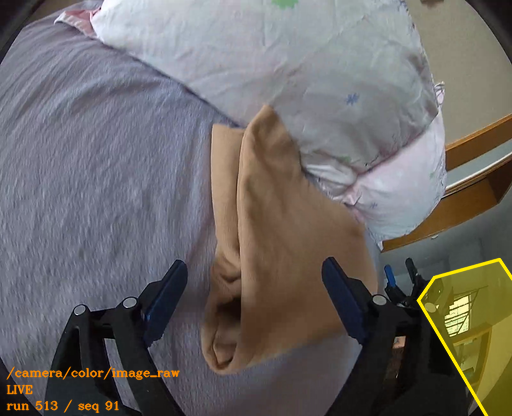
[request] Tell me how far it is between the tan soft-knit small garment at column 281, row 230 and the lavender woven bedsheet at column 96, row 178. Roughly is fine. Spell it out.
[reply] Sixteen centimetres
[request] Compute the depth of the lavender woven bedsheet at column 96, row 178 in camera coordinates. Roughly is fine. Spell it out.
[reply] Nine centimetres
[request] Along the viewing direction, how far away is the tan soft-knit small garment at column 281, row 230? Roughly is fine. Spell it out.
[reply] Nineteen centimetres
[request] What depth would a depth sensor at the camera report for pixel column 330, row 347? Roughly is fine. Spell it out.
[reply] Twenty centimetres
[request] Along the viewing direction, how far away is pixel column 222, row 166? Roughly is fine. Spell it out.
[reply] Sixteen centimetres
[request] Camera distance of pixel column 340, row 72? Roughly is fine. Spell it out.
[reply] Eighteen centimetres
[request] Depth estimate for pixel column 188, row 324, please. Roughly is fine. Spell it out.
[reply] Ten centimetres
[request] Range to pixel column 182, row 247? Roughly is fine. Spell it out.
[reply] Twelve centimetres
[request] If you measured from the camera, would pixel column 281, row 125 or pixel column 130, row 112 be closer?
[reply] Pixel column 130, row 112
